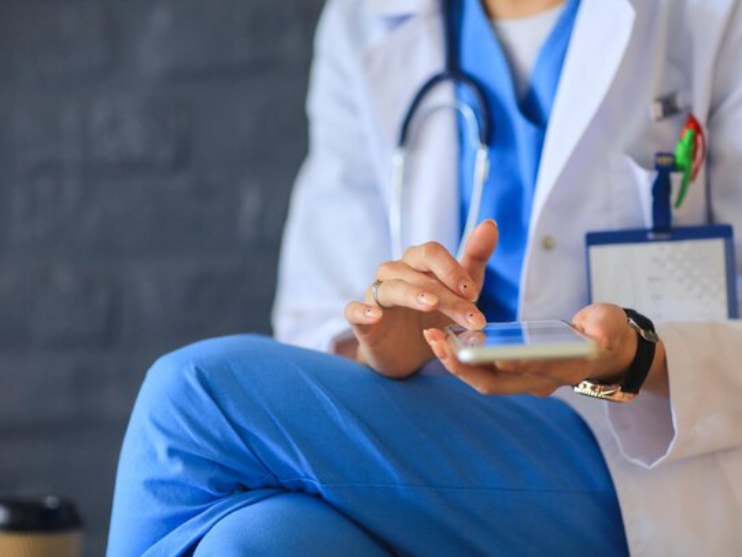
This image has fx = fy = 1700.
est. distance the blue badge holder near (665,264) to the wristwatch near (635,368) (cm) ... 18
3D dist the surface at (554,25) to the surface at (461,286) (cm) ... 43
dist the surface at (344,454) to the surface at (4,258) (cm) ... 94
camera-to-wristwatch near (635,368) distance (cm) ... 139
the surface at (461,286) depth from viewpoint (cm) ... 135
